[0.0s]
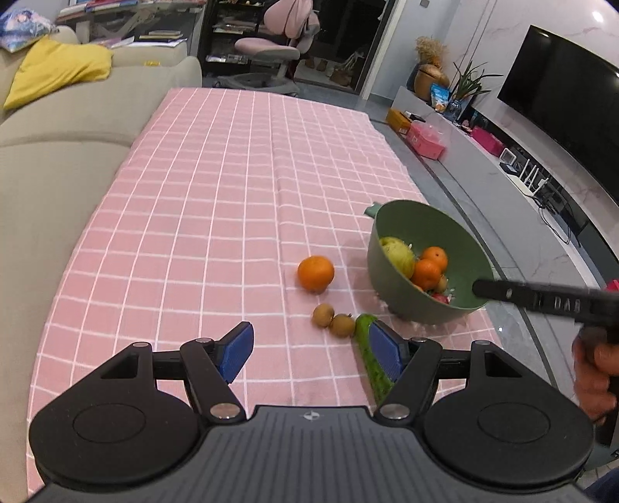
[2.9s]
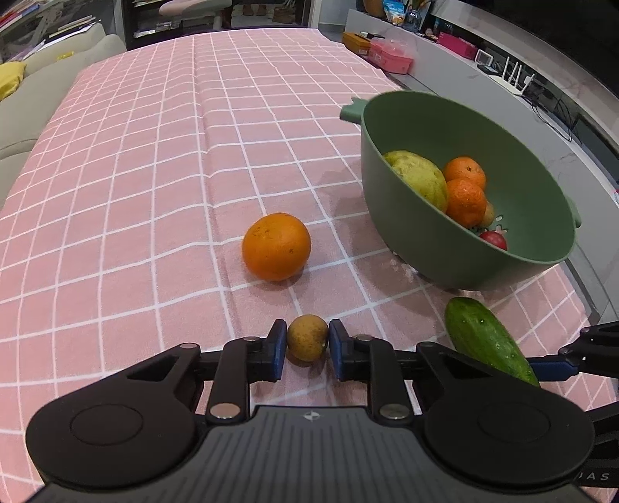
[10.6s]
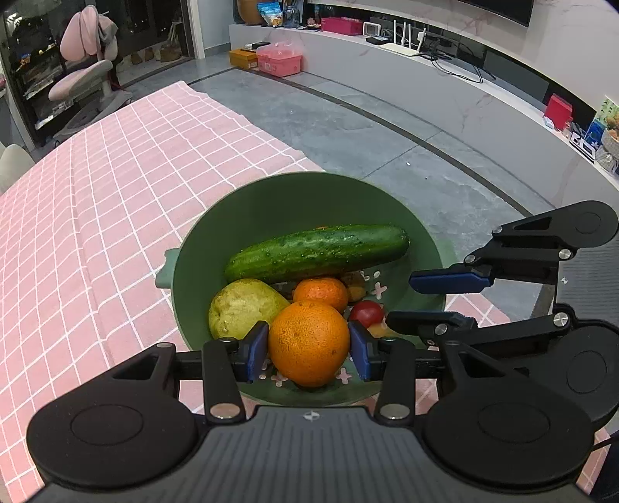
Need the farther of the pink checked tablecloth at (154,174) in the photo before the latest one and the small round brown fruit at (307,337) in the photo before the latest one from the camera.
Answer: the pink checked tablecloth
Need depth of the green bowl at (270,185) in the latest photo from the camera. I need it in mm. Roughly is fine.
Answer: around 253 mm
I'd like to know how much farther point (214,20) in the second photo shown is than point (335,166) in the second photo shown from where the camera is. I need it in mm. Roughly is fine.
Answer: around 1193 mm
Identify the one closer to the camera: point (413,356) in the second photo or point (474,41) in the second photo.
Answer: point (413,356) in the second photo
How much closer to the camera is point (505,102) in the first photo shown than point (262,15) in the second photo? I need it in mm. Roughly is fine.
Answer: 1101 mm
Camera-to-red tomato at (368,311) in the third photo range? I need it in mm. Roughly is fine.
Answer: around 239 mm
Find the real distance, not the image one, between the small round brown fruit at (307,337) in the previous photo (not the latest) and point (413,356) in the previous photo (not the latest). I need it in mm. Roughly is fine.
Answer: around 63 mm
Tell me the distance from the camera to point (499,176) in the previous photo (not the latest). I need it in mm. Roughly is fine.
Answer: around 250 mm
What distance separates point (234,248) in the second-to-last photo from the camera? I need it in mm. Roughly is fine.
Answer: around 205 mm
